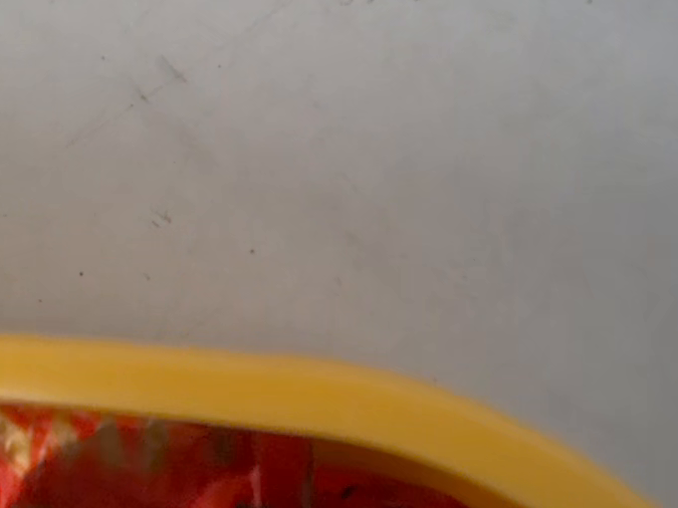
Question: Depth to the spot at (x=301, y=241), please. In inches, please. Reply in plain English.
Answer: Along the camera's viewing axis, the spot at (x=301, y=241) is 5.1 inches out.

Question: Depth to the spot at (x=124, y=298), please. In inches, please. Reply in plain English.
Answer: Along the camera's viewing axis, the spot at (x=124, y=298) is 5.1 inches out.

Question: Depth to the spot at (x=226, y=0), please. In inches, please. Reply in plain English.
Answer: Along the camera's viewing axis, the spot at (x=226, y=0) is 5.0 inches out.

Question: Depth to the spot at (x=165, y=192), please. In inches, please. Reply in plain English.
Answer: Along the camera's viewing axis, the spot at (x=165, y=192) is 5.1 inches out.

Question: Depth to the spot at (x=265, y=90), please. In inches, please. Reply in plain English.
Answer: Along the camera's viewing axis, the spot at (x=265, y=90) is 5.1 inches out.

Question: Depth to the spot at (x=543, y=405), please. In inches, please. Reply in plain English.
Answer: Along the camera's viewing axis, the spot at (x=543, y=405) is 5.3 inches out.

